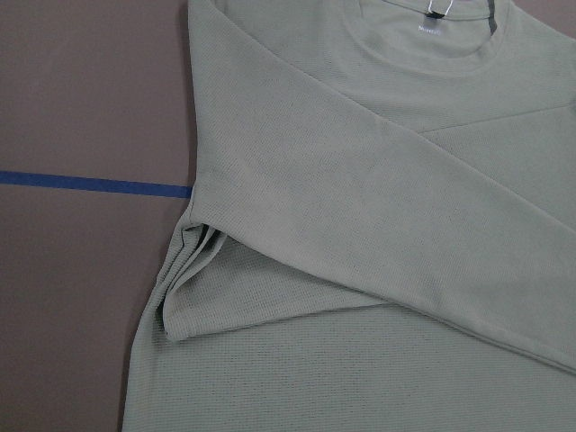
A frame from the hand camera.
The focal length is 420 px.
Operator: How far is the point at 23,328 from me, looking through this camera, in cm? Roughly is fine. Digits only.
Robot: 28
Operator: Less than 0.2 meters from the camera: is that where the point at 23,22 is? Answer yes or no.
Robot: no
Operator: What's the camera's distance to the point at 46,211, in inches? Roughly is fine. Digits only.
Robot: 12
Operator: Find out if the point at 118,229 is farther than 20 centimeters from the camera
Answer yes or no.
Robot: yes
